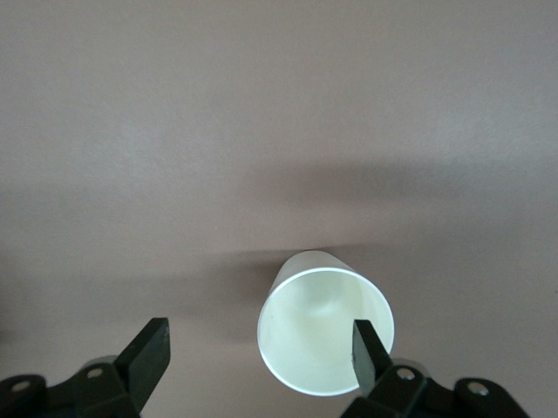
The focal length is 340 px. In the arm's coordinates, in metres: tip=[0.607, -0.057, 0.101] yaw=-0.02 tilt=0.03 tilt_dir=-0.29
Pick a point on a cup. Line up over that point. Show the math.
Cup: at (316, 298)
Where the gripper would land: (262, 310)
Error right in the picture ≈ 0.040 m
Error up in the picture ≈ -0.016 m, ignoring height (the point only appears above the landing spot because of the viewpoint)
Picture right, in the arm's axes = (cos(yaw), sin(yaw)) = (cos(-0.02), sin(-0.02)) = (1.000, -0.020)
Picture up, in the arm's axes = (-sin(yaw), cos(yaw)) = (0.020, 1.000)
Move = error right × picture right + error up × picture up = 0.040 × (1.000, -0.020) + (-0.016) × (0.020, 1.000) = (0.040, -0.017) m
Target = tip + move = (0.607, -0.057) + (0.040, -0.017) = (0.647, -0.074) m
Distance to move = √(0.040² + (-0.017)²) = 0.043 m
Lined up already (within 0.02 m)? 0.043 ≥ 0.02, so no
